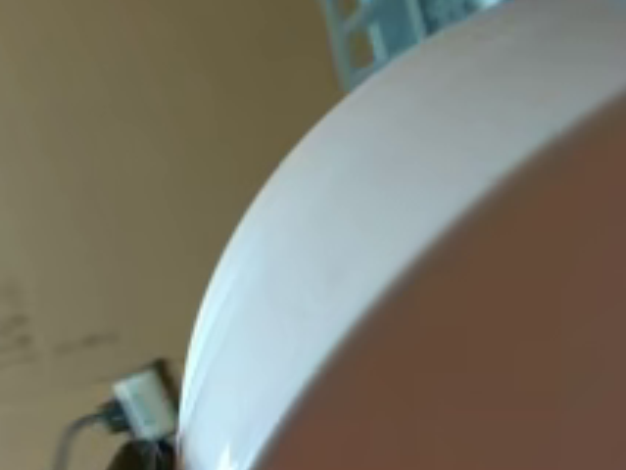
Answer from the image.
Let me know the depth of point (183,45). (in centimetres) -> 116.2 centimetres
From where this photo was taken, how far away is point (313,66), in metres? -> 1.178 metres
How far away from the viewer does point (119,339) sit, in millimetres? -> 1190 millimetres
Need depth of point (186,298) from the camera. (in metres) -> 1.188 metres
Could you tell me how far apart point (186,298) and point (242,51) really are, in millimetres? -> 314 millimetres
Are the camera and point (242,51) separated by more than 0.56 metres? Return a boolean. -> True
